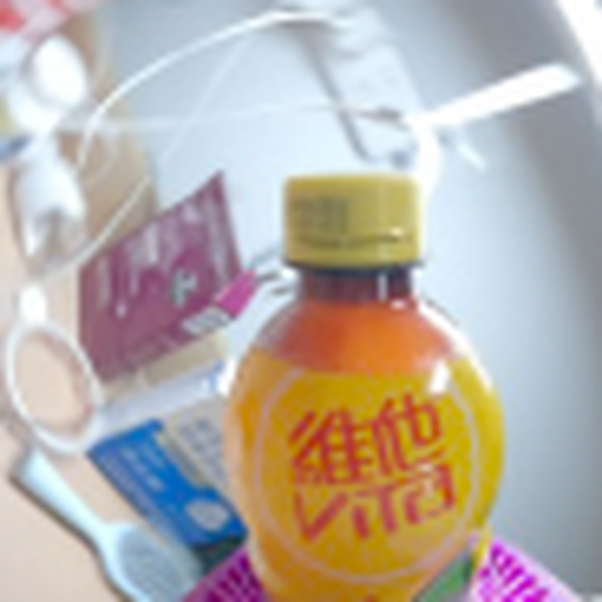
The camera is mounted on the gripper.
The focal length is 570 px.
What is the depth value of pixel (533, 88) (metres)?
0.304 m

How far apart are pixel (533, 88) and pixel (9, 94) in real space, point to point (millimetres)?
334 mm

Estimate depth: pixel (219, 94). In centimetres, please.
59.0 cm

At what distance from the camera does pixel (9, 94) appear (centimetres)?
32.7 cm

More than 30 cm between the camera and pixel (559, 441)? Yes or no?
Yes

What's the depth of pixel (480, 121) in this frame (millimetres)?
541 mm

